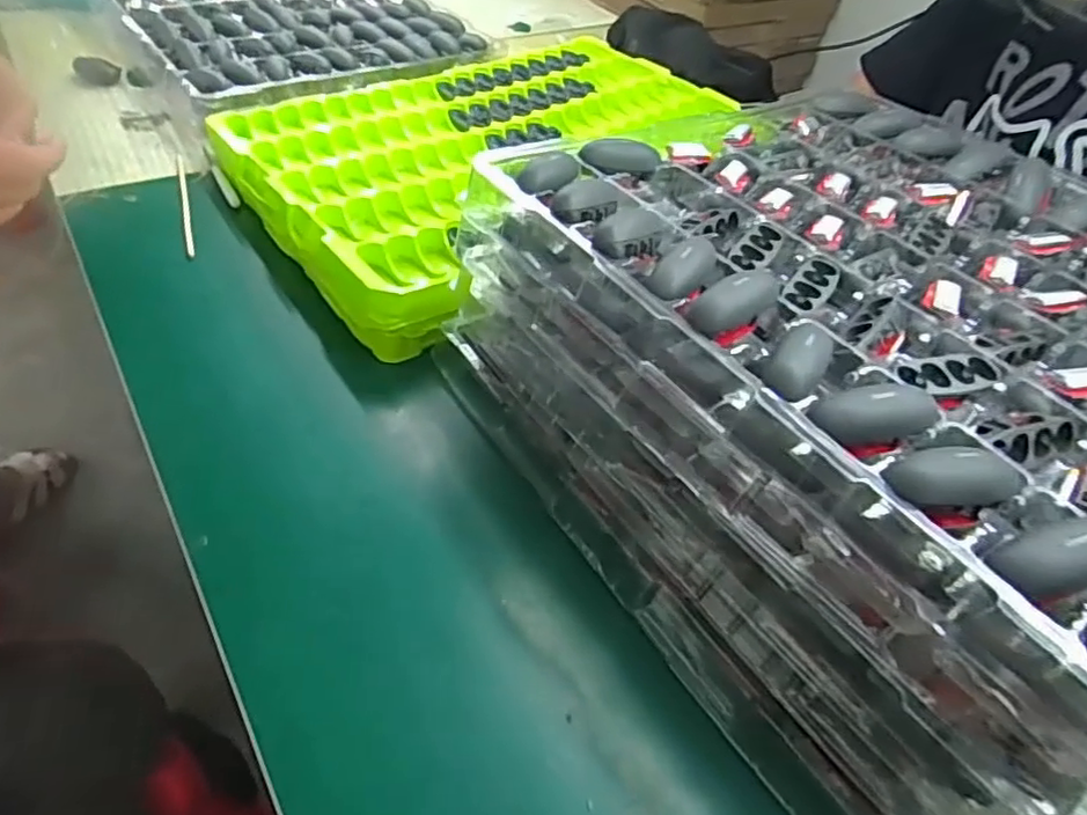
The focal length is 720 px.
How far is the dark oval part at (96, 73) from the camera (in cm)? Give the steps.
Edge pixels: (71, 64), (121, 75)
True size ≈ 6.4 cm
Size in pixels = √((121 - 71)² + (75 - 64)²) = 51 px
Distance = focal length · true size / size in pixels = 720 · 6.4 / 51 = 90.4 cm
